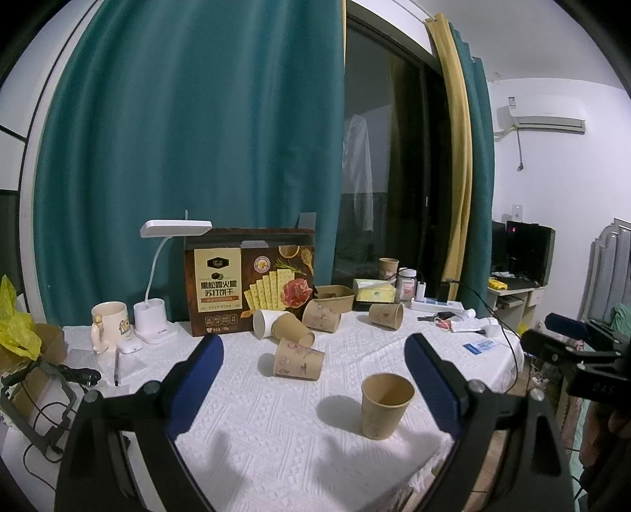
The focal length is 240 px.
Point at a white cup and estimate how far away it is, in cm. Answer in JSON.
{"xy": [264, 319], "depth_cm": 53.5}
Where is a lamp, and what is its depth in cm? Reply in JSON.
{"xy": [154, 329], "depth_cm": 48.0}
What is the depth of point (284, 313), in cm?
55.3
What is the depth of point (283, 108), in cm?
60.6
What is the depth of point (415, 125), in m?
1.194
